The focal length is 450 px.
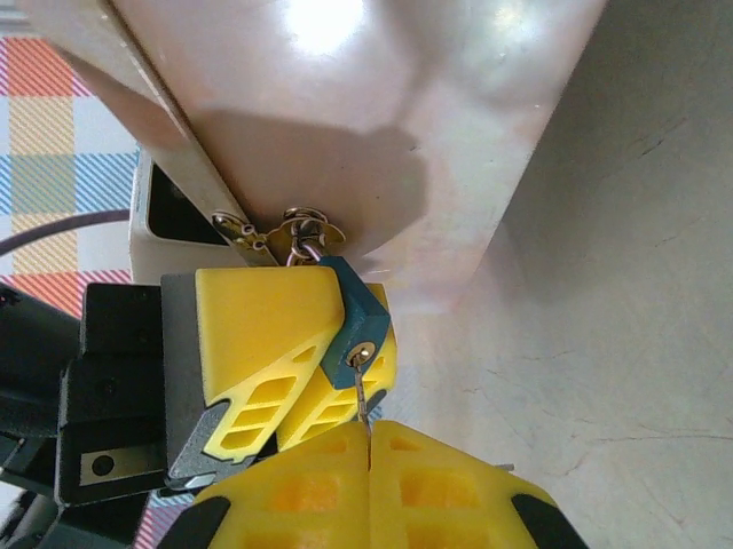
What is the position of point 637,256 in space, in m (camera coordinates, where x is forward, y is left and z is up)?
(0.136, -0.084, 0.006)

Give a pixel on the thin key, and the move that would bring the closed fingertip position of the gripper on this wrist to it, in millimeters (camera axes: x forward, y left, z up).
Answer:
(360, 390), offset (18, 2, 7)

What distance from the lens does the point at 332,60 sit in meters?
0.074

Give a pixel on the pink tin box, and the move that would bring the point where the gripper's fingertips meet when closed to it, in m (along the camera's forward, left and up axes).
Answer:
(345, 103), offset (-0.009, 0.004, 0.067)

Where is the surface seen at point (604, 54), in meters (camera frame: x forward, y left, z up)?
(0.145, -0.079, 0.072)

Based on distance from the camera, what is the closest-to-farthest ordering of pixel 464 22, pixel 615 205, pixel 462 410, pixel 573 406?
pixel 464 22 → pixel 615 205 → pixel 573 406 → pixel 462 410

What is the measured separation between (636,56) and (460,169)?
0.077m

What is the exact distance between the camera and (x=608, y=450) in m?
0.154

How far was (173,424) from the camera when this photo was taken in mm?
118

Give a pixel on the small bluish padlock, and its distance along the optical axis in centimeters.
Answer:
(353, 324), 10.0 centimeters

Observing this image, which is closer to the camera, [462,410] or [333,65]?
[333,65]

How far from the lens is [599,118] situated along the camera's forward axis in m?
0.149

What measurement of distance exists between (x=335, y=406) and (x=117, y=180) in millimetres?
672

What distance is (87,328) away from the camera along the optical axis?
0.452 feet

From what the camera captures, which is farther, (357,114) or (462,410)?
(462,410)

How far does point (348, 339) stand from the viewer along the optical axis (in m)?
0.101

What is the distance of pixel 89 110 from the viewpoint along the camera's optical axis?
2.188 ft

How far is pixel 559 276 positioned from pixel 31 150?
2.490 feet

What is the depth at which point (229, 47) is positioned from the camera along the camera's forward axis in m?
0.071

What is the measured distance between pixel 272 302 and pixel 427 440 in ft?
0.152
